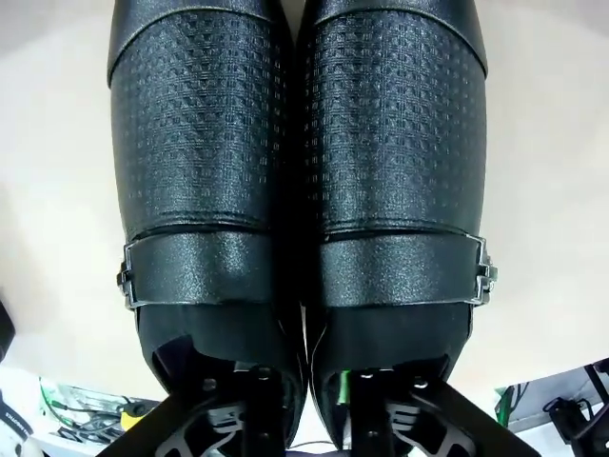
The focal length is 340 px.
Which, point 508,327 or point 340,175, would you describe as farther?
point 508,327

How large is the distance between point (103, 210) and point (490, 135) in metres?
0.222

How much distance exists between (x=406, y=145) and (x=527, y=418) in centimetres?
246.6

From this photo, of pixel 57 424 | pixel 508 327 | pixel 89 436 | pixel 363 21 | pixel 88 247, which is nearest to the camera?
pixel 363 21

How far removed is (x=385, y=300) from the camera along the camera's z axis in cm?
10.4

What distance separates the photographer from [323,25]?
0.098 m

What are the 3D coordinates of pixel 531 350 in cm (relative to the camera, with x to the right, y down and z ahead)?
(20.0, 10.2, 24.8)

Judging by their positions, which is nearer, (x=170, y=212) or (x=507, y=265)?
(x=170, y=212)

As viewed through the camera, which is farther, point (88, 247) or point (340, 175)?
point (88, 247)

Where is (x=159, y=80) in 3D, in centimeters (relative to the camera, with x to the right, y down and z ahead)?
(-4.7, -5.0, 9.7)

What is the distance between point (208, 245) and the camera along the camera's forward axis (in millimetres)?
101

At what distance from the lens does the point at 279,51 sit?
105 mm

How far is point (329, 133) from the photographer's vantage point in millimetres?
104

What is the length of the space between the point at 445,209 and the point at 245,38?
0.085 metres

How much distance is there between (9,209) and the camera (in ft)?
0.591

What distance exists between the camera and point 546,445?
5.179 feet

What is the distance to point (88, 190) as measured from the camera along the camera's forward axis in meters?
0.174

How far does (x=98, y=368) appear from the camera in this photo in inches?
10.38

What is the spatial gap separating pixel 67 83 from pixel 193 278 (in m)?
0.140

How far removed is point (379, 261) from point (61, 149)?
184 mm

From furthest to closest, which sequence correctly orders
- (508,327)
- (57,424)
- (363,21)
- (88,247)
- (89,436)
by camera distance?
(89,436) > (57,424) > (508,327) > (88,247) > (363,21)

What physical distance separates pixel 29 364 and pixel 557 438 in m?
2.694

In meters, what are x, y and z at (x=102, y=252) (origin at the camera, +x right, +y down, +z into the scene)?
(-0.132, 0.011, 0.197)
